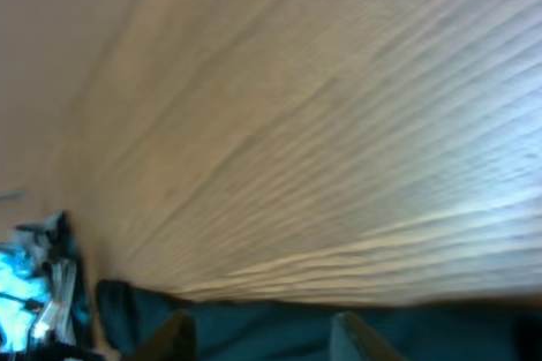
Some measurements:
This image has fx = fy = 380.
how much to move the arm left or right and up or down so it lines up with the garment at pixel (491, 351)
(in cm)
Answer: right by 13 centimetres / down by 10 centimetres
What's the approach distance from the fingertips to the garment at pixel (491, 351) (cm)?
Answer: 9 centimetres
